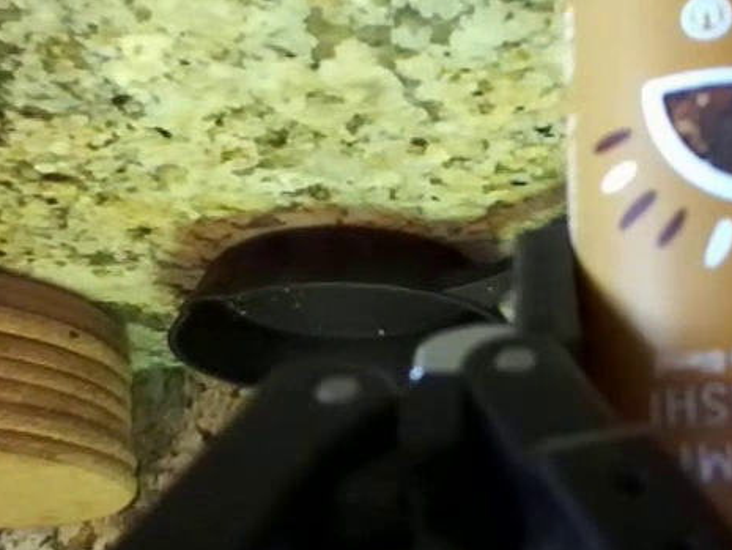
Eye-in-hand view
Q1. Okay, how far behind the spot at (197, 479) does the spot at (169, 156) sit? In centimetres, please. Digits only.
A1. 35.2

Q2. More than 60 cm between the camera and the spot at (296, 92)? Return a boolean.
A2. false

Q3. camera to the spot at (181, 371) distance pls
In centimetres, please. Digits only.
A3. 69.5

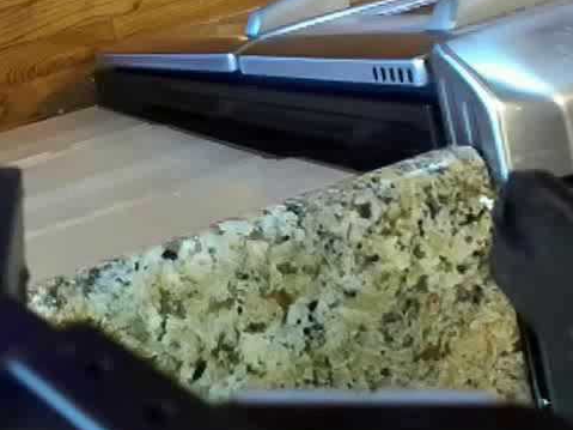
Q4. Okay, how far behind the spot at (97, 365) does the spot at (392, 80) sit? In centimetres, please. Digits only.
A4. 53.9

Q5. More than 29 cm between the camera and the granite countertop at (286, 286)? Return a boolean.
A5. true

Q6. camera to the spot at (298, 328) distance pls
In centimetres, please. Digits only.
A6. 51.7

